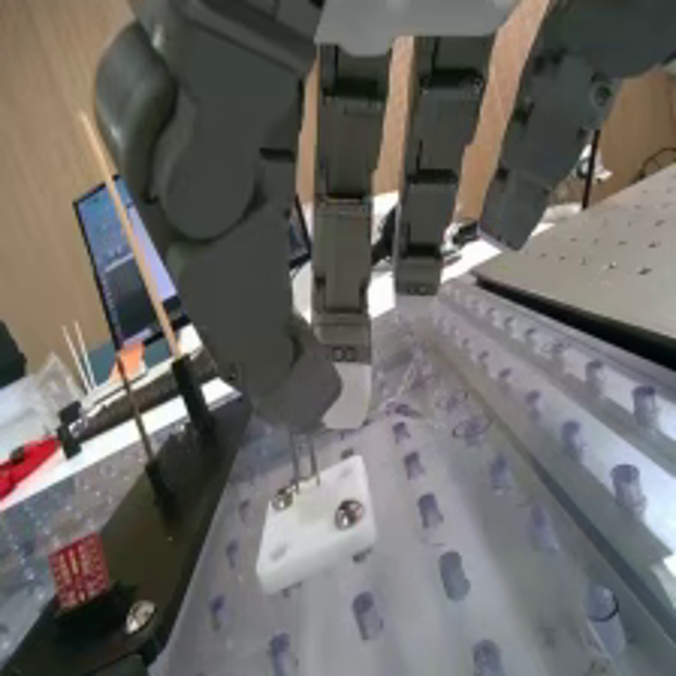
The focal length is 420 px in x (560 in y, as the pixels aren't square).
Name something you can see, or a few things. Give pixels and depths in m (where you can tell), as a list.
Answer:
- black rail [167,529]: 0.185 m
- thin wire paper clip [306,460]
- small white block [321,523]: 0.138 m
- small red block [79,571]: 0.151 m

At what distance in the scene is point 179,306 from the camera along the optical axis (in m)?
1.014

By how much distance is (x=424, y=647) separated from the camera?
96mm

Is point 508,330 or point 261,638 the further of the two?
point 508,330

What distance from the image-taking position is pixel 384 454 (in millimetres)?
173

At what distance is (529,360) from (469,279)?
0.610 ft

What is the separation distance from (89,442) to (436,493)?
89.0 centimetres

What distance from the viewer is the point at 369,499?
13.9 centimetres

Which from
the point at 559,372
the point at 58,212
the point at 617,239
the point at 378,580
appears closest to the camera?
the point at 378,580

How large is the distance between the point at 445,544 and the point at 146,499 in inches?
6.77

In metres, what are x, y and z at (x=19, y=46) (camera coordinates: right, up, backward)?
(-1.971, 1.336, -2.513)

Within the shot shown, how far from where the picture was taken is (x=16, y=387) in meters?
1.195

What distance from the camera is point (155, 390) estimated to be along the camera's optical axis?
86.8cm

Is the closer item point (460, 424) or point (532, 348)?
point (460, 424)

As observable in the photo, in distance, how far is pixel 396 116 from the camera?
241.1cm

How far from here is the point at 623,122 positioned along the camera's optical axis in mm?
2682

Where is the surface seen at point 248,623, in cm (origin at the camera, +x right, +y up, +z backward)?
(-2.9, -6.7, -12.7)

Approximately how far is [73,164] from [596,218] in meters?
3.096
